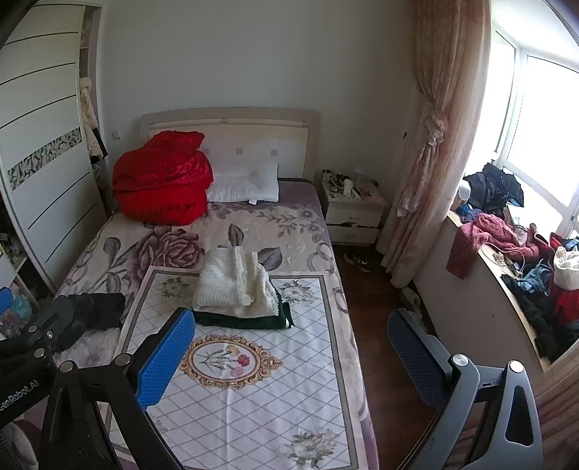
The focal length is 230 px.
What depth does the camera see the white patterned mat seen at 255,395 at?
The depth is 0.690 m.
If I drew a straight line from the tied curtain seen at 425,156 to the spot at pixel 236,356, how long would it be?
Approximately 1.539 m.
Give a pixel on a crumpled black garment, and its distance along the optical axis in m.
100,309, 0.795 m
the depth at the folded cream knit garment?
Estimated at 0.893 m.
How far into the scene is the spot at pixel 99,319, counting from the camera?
That's 0.756 m.
